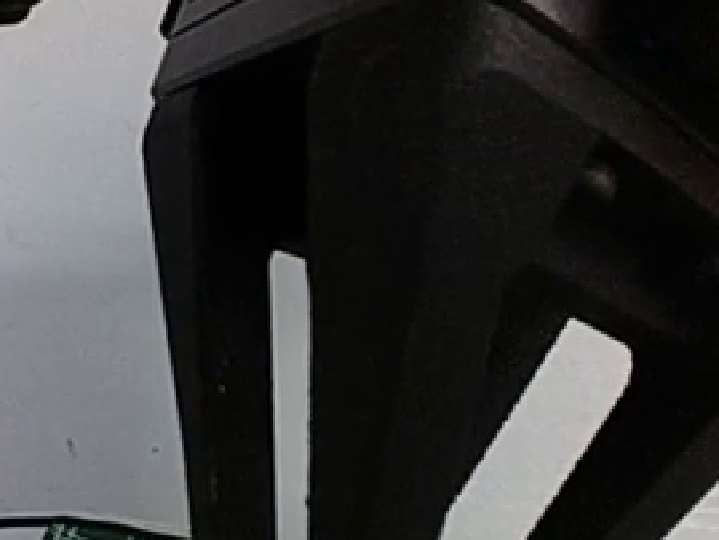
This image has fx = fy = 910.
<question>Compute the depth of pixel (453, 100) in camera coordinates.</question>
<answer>6.7 cm</answer>
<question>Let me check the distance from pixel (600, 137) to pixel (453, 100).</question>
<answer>1.3 cm</answer>
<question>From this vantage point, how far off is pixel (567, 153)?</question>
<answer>6.9 cm</answer>
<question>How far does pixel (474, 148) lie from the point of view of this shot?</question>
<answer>6.7 cm</answer>
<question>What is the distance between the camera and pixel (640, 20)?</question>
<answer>7.2 cm</answer>
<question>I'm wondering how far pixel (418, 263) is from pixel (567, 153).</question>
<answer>1.5 cm</answer>
